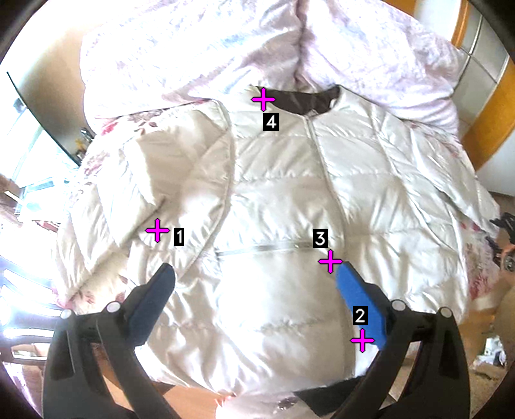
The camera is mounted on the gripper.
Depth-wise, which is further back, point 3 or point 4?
point 4
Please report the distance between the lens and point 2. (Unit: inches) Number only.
7.1
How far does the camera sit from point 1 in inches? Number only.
10.5
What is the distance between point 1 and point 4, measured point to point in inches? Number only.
12.6
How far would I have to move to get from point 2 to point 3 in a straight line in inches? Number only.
4.7
